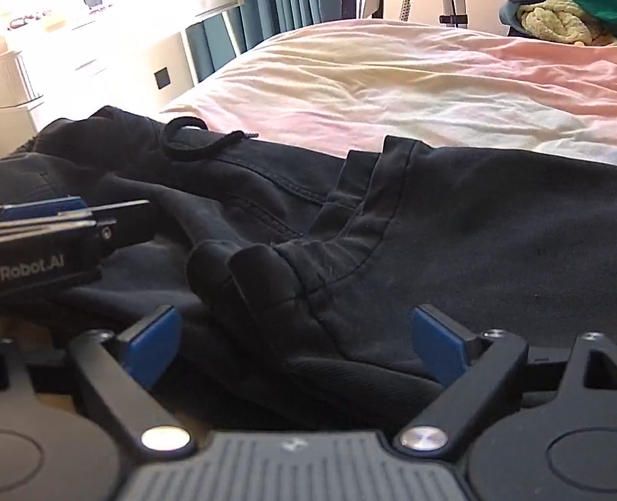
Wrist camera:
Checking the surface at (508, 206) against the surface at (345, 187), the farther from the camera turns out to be the surface at (345, 187).
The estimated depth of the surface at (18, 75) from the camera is 96.2 centimetres.
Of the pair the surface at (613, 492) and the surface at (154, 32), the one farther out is the surface at (154, 32).
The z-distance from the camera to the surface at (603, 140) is 39.1 centimetres.
